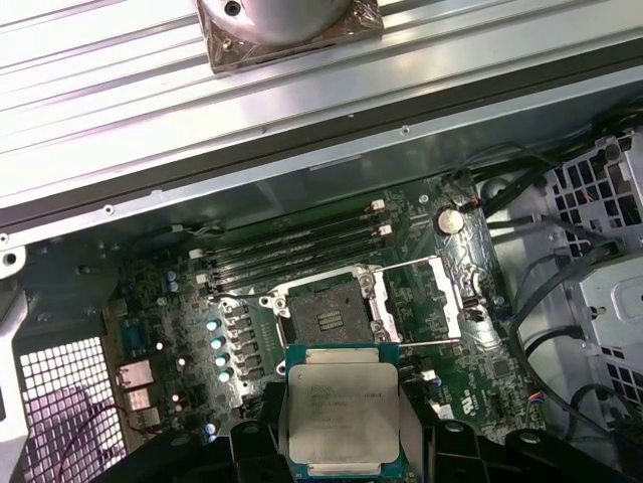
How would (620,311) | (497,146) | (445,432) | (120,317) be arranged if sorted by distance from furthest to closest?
(120,317) → (497,146) → (620,311) → (445,432)

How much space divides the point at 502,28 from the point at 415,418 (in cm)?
36.2

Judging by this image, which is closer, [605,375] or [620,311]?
[620,311]

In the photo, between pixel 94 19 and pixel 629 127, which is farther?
pixel 94 19

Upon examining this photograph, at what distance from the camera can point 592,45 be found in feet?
1.135

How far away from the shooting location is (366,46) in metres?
0.361

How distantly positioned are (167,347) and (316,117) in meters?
0.234

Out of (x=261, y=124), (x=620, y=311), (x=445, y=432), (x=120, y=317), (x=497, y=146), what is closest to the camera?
(x=445, y=432)

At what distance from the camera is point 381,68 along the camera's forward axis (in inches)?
14.09

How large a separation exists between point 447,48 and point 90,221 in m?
0.327

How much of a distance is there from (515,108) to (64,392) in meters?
0.290

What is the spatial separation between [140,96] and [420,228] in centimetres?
27.9

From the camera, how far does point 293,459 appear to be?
0.152 m

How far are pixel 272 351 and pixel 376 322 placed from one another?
0.085 meters

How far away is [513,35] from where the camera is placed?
352mm

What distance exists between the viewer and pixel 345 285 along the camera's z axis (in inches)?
12.52

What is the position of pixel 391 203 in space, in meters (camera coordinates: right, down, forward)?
(0.059, -0.034, 0.326)

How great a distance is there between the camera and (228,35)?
354 millimetres

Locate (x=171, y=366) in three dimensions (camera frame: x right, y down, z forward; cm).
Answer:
(-11.9, 9.7, 31.9)

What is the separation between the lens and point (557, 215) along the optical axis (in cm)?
33.0

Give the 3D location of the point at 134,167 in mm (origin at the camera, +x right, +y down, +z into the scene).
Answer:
(-167, -71, 358)

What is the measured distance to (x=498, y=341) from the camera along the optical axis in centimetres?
31.6
